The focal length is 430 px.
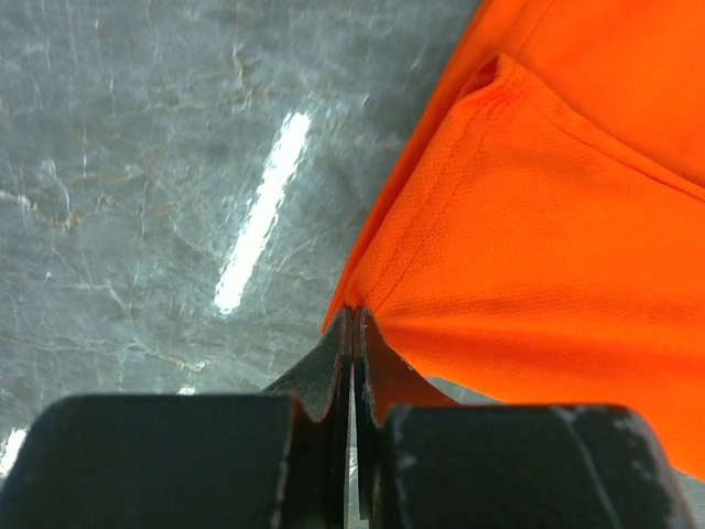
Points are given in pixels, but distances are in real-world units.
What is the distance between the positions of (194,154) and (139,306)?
0.071m

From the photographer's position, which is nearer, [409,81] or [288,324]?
[409,81]

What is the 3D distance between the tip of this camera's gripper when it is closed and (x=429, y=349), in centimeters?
4.1

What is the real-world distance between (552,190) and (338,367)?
113 millimetres

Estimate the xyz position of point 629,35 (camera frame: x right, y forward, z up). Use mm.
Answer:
(92, 146, 79)

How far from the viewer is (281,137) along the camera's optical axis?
162 millimetres

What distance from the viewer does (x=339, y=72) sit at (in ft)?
0.505

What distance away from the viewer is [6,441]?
21.0cm

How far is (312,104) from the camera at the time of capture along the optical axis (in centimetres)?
15.8

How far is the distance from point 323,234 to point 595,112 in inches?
4.31

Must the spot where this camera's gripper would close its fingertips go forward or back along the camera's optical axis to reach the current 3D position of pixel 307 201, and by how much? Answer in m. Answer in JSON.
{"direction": "forward", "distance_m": 0.020}

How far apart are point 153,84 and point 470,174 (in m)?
0.121

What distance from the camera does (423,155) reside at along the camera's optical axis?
15.5 cm

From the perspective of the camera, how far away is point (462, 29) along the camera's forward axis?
0.149 metres

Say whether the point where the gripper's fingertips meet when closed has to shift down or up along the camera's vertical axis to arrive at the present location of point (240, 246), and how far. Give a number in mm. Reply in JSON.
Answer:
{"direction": "up", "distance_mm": 27}

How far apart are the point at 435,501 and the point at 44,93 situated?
0.642ft

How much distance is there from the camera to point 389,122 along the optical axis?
0.522ft

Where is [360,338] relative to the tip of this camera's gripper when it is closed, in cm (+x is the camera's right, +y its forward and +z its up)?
(0.2, -3.8, 0.0)

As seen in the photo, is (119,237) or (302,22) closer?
(302,22)

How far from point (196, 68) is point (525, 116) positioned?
0.120m

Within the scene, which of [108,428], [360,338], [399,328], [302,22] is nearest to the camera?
[108,428]

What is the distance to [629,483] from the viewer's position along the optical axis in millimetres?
30

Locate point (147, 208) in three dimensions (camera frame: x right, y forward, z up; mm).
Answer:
(-85, 172, 23)

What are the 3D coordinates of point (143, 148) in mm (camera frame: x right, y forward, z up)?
(-82, 164, 45)

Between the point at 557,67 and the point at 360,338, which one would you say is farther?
the point at 557,67

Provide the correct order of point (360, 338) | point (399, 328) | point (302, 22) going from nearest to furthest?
point (360, 338) → point (302, 22) → point (399, 328)

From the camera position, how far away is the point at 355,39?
0.494 feet
